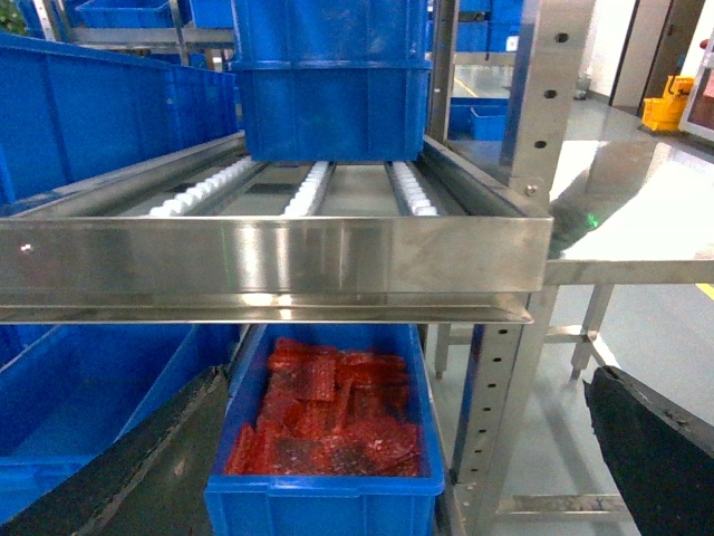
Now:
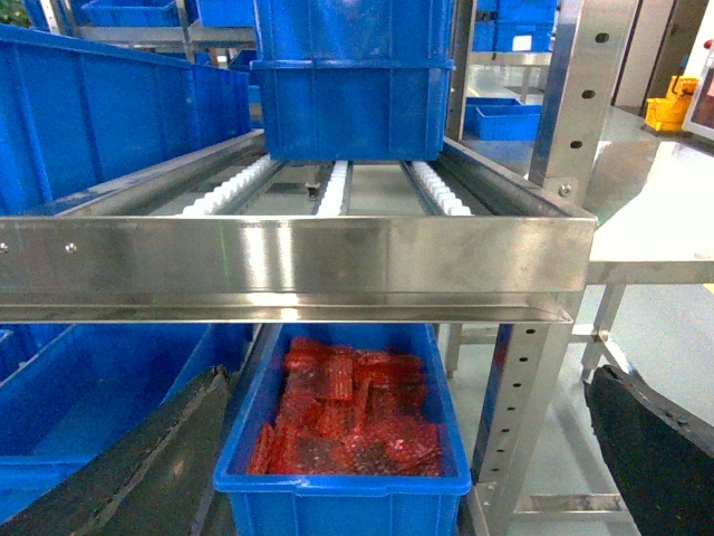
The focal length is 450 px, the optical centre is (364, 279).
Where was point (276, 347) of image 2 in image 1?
[259, 348]
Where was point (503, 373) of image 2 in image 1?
[478, 373]
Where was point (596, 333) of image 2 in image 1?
[585, 333]
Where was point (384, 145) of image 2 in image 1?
[364, 146]
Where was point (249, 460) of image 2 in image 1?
[227, 461]
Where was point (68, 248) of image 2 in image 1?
[25, 249]
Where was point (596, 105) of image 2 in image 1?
[559, 105]
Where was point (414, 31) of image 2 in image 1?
[392, 32]
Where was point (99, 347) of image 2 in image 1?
[84, 348]
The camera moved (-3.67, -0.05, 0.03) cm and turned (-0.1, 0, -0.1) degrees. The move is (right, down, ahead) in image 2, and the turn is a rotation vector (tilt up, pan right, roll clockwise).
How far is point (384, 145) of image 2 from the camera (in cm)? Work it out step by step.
Match in image 1: (364, 146)
Lens distortion: small
With the camera's turn undone = (364, 146) rotated by (0.1, 0, 0.1) degrees = (364, 145)
Shift in x = 364 − 384 = -20 px
Pixels from centre = 364 − 364 = 0 px
Depth = (focal length × move right − pixels from centre × move ahead) ÷ shift = (450 × (-3.67) − 0 × 0.03) ÷ (-20) = (-1651.5 − 0) ÷ (-20) = -1651.5 ÷ (-20) = 82.6 cm
